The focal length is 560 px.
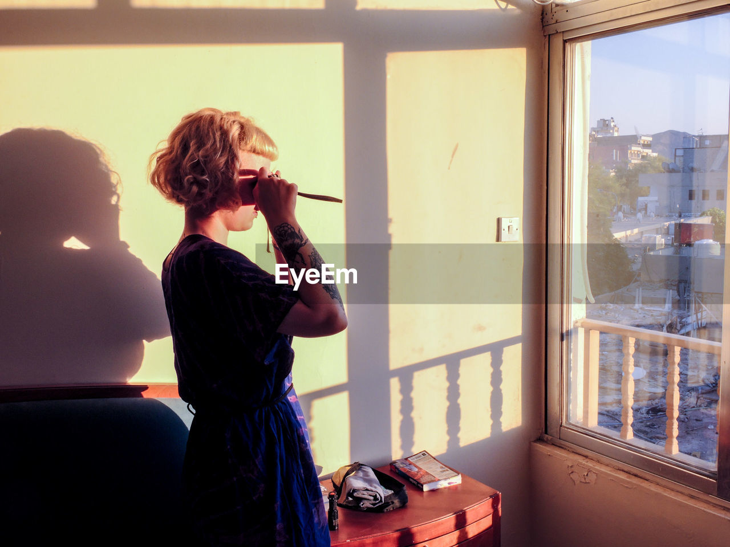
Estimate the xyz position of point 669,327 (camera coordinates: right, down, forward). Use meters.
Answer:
(1.10, 0.20, 2.02)

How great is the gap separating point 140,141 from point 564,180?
1623 mm

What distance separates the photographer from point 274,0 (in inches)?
67.0

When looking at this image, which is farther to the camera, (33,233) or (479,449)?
(479,449)

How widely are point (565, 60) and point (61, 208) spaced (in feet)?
6.28

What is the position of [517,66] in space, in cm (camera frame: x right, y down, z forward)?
(61, -82, 222)

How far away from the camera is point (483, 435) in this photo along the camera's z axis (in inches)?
89.1

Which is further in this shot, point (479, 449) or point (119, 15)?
point (479, 449)

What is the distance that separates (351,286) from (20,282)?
0.96 m

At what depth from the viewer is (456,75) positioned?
2.07 m

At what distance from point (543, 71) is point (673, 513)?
5.67 ft

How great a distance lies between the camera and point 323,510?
1.27m

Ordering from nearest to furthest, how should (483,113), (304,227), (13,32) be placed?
(13,32) → (304,227) → (483,113)

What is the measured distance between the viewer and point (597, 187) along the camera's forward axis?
222 centimetres

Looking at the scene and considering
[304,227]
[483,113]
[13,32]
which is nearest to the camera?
[13,32]

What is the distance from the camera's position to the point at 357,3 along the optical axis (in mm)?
1842

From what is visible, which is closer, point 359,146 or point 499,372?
point 359,146

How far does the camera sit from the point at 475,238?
216cm

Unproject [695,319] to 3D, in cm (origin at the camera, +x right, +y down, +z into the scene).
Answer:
(114, 16, 192)

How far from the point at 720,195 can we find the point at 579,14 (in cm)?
89

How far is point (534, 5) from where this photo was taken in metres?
2.26

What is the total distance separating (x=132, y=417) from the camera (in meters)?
1.49

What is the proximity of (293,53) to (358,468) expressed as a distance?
1347 millimetres
